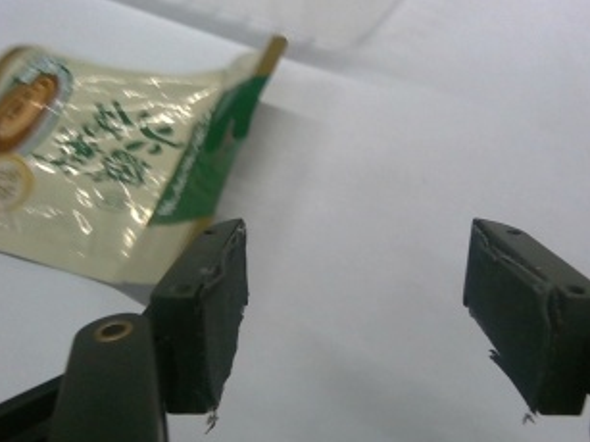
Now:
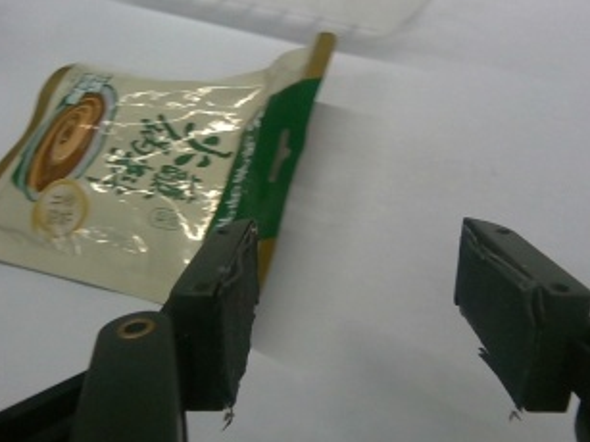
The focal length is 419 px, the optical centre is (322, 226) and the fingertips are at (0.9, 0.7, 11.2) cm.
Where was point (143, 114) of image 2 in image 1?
[97, 99]
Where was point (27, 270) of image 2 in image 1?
out of view
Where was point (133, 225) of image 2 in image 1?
[78, 205]
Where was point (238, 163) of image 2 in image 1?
[188, 153]
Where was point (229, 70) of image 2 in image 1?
[186, 66]
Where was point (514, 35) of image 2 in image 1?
[453, 62]
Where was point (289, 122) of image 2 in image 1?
[235, 117]
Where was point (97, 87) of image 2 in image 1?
[53, 69]
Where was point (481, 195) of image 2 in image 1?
[414, 200]
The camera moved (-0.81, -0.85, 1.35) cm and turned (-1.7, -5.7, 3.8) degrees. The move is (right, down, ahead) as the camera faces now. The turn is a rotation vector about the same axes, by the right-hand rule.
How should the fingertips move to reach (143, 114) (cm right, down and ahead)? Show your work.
Match in image 1: (97, 99)
Lens distortion: small
Corrected for the turn = (97, 99) rotated by (1.7, 5.7, -3.8) degrees = (139, 105)
Shift in y = 105 - 114 = -9 px, too small to triangulate
Depth by eye ≈ 20.8 cm
Right of the camera = (x - centre x) × depth / focal length = (143 - 322) × 20.8 / 419 = -8.9 cm
Down from the camera = (y - centre y) × depth / focal length = (114 - 226) × 20.8 / 419 = -5.6 cm
Offset = (right, down, depth) - fingertips = (-8.9, -5.6, 20.8) - (0.9, 0.7, 11.2) = (-9.8, -6.3, 9.6) cm
Between the fingers? no
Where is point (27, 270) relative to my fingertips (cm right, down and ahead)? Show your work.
Match in image 1: out of view, so can't triangulate
Depth by eye ≈ 18.8 cm
Right of the camera = (x - centre x) × depth / focal length = (27 - 322) × 18.8 / 419 = -13.2 cm
Down from the camera = (y - centre y) × depth / focal length = (270 - 226) × 18.8 / 419 = 2.0 cm
Offset = (right, down, depth) - fingertips = (-13.2, 2.0, 18.8) - (0.9, 0.7, 11.2) = (-14.1, 1.3, 7.6) cm
Between the fingers? no
